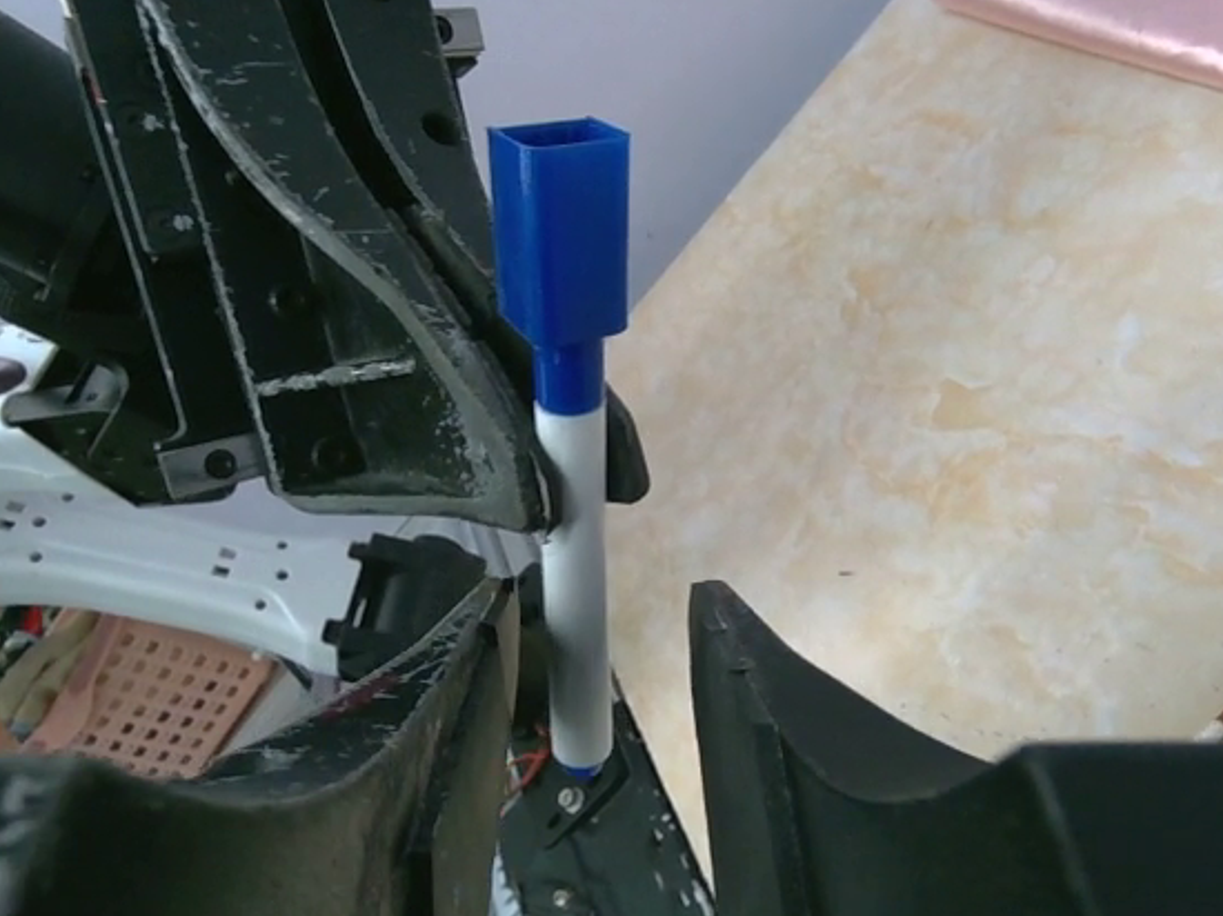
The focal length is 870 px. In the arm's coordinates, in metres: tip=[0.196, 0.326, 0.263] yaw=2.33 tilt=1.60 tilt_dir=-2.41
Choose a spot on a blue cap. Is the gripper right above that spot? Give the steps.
Blue cap: pixel (557, 172)
Going straight down, the gripper lands at: (607, 598)
Offset right in the picture ≈ 0.050 m (measured in the arm's xy plane; from this camera angle, the point appears left of the landing spot)
Offset up in the picture ≈ 0.002 m
Picture right, in the arm's axes = (cos(yaw), sin(yaw)) = (cos(2.33), sin(2.33)) = (-0.688, 0.725)
Picture up, in the arm's axes = (-sin(yaw), cos(yaw)) = (-0.725, -0.688)
Move = offset right × picture right + offset up × picture up = 0.050 × (-0.688, 0.725) + 0.002 × (-0.725, -0.688) = (-0.036, 0.035) m
Target = tip + move = (0.196, 0.326) + (-0.036, 0.035) = (0.160, 0.361) m
Distance to move = √((-0.036)² + 0.035²) = 0.050 m
Lined up (within 0.02 m)? 0.050 ≥ 0.02, so no
